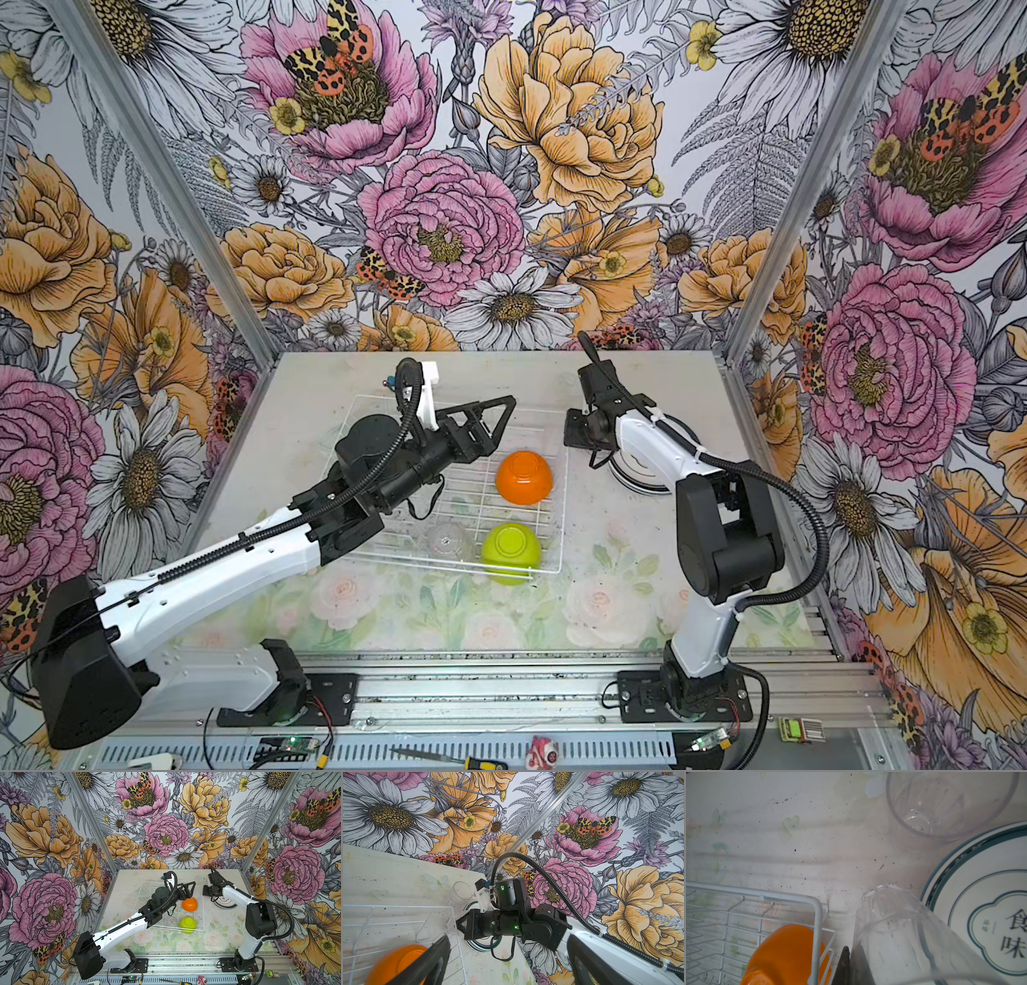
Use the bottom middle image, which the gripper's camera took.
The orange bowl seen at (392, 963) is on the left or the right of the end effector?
Left

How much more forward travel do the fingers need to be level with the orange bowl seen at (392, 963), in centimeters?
7.4 centimeters

